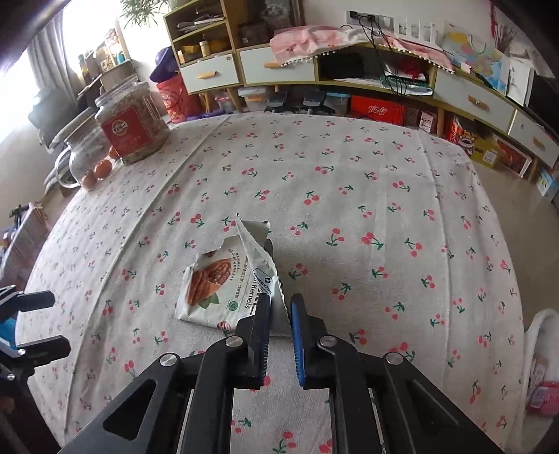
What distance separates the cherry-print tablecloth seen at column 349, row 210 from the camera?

17.6 cm

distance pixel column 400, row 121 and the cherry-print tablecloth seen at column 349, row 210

103.5 cm

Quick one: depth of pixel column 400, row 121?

82.6 cm

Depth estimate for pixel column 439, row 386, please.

8.9 cm

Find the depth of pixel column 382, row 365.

6.4 cm

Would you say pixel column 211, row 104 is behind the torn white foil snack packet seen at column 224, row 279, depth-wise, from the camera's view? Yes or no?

Yes

